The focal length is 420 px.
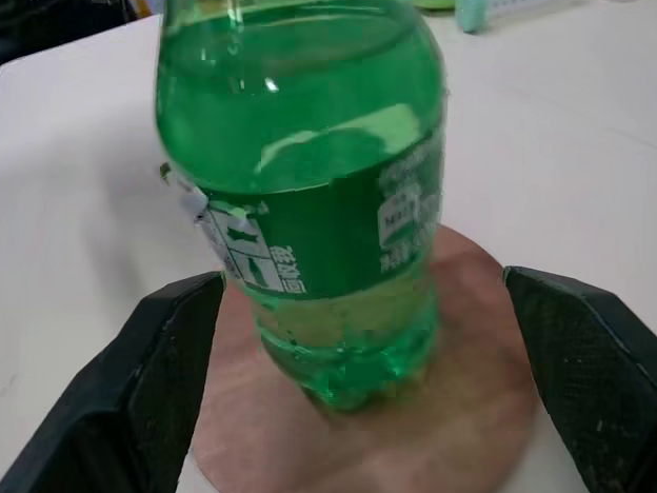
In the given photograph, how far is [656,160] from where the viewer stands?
23.6cm

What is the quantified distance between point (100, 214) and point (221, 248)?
23.1 cm

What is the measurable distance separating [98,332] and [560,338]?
205 mm

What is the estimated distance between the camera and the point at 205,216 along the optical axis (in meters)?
0.085

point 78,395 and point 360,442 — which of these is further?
point 360,442

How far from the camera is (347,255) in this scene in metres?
0.084

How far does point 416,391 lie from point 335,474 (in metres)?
0.040

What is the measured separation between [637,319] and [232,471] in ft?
0.416

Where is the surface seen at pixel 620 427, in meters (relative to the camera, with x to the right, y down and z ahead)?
(0.044, 0.028, 0.063)

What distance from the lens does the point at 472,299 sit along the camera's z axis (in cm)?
17.3

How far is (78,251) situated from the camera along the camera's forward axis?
25.4 centimetres

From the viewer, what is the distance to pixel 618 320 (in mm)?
68

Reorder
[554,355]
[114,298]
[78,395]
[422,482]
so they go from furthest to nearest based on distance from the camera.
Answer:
1. [114,298]
2. [422,482]
3. [554,355]
4. [78,395]

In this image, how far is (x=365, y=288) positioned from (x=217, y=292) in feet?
0.111

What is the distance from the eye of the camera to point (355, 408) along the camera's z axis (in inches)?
5.81

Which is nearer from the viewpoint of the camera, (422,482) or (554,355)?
(554,355)

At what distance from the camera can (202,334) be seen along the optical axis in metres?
0.081

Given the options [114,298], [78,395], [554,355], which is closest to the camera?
[78,395]

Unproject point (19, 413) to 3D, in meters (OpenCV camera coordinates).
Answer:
(-0.138, 0.075, 0.181)

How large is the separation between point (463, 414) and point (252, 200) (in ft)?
0.363

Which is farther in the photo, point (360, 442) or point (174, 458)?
point (360, 442)

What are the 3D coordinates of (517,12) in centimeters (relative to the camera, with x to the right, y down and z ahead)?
(18.5, -22.9, 40.3)

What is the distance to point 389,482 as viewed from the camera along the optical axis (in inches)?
5.13
